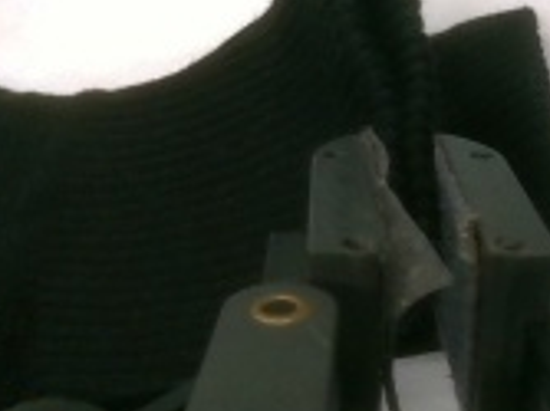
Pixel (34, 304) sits 14.6 centimetres from the camera.
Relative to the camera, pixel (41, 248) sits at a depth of 15.2 centimetres.
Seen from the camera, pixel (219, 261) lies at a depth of 13.9 centimetres.
